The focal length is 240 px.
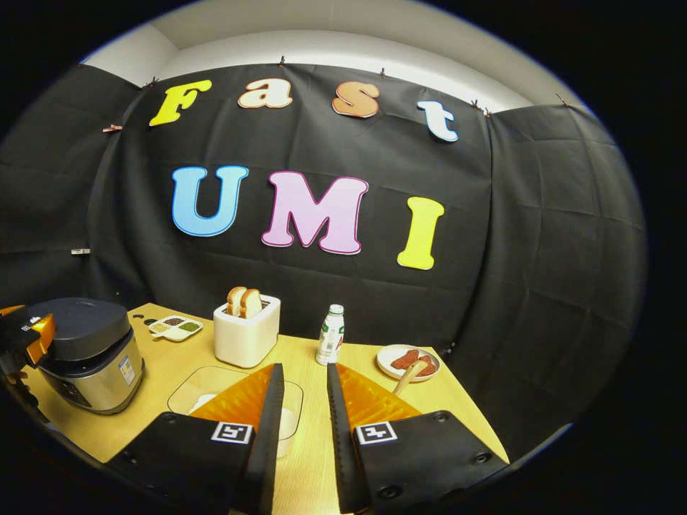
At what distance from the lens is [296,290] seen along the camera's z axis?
791mm

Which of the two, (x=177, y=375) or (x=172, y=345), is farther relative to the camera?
(x=172, y=345)

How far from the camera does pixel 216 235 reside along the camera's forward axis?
2.383ft

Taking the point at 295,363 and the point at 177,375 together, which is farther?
the point at 295,363

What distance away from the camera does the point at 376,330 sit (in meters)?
0.845

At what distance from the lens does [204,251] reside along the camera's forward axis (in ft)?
2.362

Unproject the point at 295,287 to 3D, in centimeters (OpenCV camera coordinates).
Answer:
(-16.7, 12.0, 79.0)

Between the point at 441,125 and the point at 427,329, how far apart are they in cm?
106.0

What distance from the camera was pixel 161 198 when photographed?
0.645 meters

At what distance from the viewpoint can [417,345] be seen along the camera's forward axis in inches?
34.69

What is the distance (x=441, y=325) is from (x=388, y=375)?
1.543 feet

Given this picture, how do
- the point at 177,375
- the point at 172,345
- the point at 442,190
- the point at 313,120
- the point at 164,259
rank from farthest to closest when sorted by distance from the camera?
1. the point at 442,190
2. the point at 313,120
3. the point at 164,259
4. the point at 172,345
5. the point at 177,375

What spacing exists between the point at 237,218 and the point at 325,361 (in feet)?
2.005

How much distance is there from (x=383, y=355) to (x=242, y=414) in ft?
2.062

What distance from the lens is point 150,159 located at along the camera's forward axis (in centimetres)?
59.1

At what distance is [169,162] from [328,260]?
2.588ft

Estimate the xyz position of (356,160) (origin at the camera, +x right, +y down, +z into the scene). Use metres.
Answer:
(0.060, -0.416, 0.796)

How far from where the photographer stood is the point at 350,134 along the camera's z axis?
78.7 centimetres

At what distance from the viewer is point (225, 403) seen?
0.262 feet

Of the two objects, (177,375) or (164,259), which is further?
(164,259)

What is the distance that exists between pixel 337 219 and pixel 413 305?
18.73 inches

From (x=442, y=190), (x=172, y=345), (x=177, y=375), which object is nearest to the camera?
(x=177, y=375)

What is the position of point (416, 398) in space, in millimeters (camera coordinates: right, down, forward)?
(193, 378, 431)
